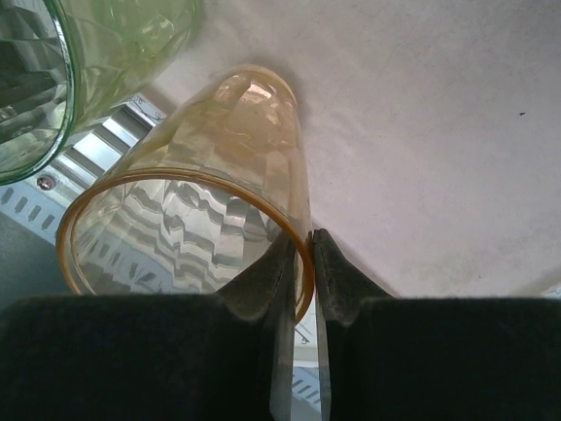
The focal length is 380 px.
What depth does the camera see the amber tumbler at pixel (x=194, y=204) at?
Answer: Around 18.1 centimetres
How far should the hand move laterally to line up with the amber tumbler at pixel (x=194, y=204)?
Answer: Left 5.3 centimetres
